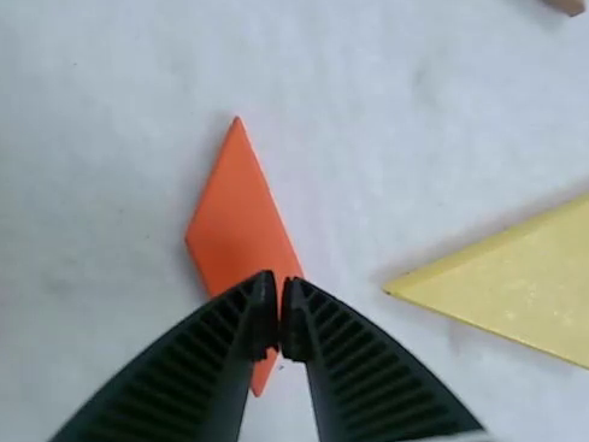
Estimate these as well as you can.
lens-to-yellow triangle at x=561, y=271 distance - 6.3 inches.
range to pixel x=405, y=64 - 6.1 inches.
the orange parallelogram at x=239, y=230 observed depth - 6.0 inches.
pixel x=228, y=140 depth value - 5.9 inches.
pixel x=147, y=1 camera range - 5.9 inches.
distance camera to pixel x=56, y=192 - 6.1 inches.
spatial distance pixel x=331, y=13 to the yellow triangle at x=561, y=271 - 3.9 inches.
